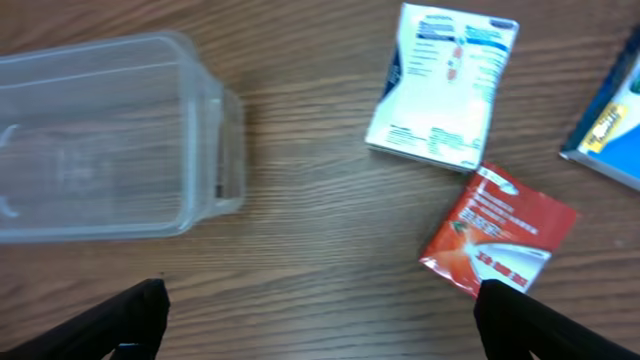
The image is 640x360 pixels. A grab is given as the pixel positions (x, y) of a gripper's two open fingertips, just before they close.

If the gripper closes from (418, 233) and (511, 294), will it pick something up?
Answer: Yes

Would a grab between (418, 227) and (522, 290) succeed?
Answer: Yes

